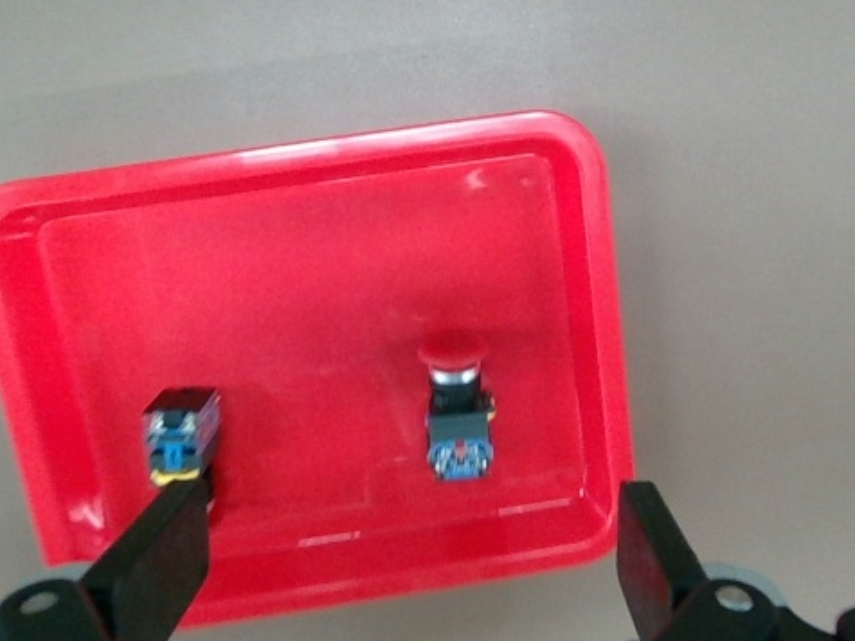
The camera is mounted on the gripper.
Q1. Camera distance of the red tray? Report lengths in millimetres.
A1. approximately 392 millimetres

Q2. Test: the red tray width greater than 190 millimetres?
A2. yes

